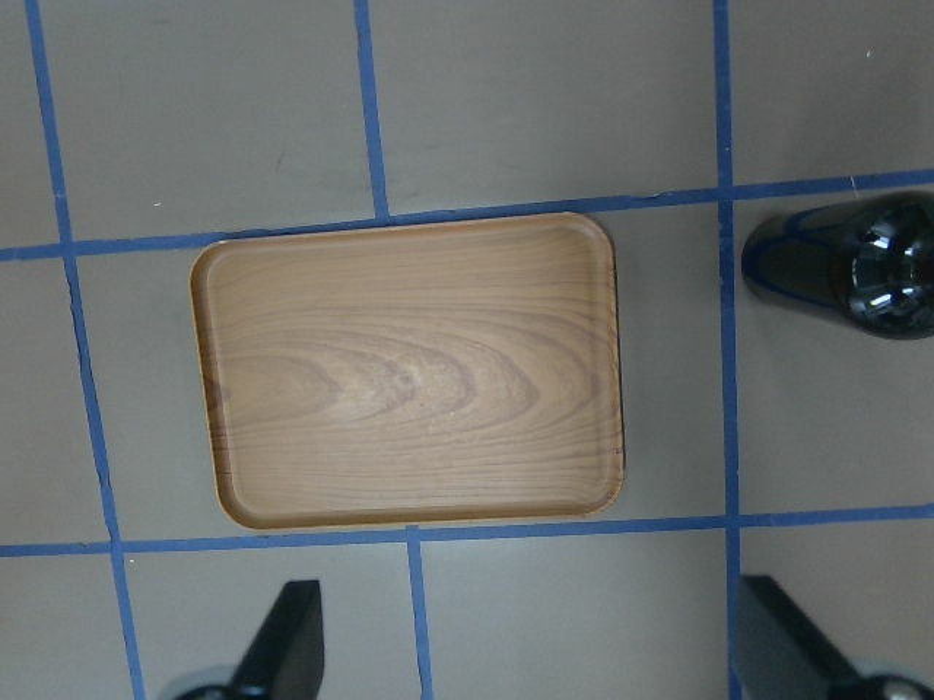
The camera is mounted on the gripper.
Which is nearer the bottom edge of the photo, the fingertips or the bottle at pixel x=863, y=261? The fingertips.
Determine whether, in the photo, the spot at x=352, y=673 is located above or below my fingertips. Below.
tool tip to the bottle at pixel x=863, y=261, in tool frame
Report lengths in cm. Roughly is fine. 17cm to the right / 8cm up / 17cm forward.
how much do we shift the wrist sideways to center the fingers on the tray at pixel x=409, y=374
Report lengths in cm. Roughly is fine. 6cm to the left.
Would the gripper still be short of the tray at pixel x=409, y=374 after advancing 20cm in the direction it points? Yep.
